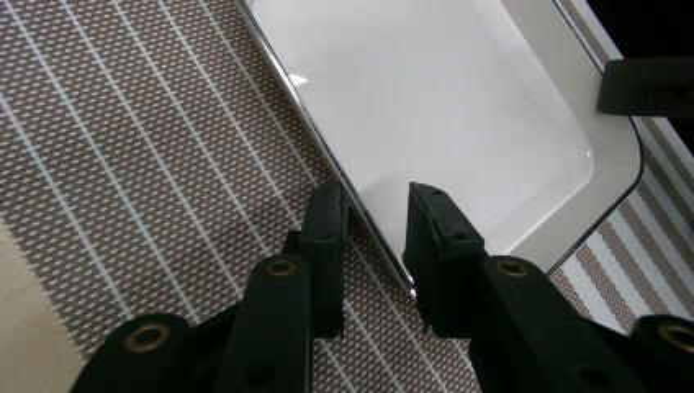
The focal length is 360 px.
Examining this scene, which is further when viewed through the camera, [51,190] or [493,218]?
[493,218]

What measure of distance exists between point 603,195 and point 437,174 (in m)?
0.08

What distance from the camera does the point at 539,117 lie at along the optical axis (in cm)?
17.4

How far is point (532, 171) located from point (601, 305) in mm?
66

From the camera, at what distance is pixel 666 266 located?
18.0cm

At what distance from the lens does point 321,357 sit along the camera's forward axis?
106mm

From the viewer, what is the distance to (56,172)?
0.09 m

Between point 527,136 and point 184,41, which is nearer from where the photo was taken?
point 184,41

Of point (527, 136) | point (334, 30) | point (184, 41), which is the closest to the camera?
point (184, 41)

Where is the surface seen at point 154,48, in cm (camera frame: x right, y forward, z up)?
(-6.2, 11.3, 4.7)

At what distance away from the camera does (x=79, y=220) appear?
93 mm

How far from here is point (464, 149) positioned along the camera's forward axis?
0.15m

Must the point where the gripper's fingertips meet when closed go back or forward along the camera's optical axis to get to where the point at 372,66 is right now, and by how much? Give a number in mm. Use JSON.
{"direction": "forward", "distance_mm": 30}

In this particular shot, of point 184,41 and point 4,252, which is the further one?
point 184,41

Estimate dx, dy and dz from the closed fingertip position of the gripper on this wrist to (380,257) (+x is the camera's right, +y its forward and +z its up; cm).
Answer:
(0.2, 0.7, -1.3)

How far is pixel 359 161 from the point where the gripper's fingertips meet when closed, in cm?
2.6

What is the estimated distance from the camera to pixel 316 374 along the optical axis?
4.08 inches

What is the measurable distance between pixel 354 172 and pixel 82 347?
9.1 cm

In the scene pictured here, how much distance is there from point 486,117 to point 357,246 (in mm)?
89

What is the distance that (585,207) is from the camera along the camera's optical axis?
15.3 cm

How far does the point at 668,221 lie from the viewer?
0.19 m

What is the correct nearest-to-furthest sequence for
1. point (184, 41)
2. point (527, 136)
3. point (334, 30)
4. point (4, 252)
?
point (4, 252) < point (184, 41) < point (334, 30) < point (527, 136)

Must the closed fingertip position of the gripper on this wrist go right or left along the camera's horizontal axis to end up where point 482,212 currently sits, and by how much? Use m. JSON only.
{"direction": "right", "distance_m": 0.045}

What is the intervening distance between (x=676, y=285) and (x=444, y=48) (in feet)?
0.55

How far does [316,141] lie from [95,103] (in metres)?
0.07

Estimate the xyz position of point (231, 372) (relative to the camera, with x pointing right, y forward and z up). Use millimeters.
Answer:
(-15, 47, -23)

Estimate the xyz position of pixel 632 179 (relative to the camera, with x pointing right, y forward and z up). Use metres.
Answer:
(0.131, 0.162, 0.008)
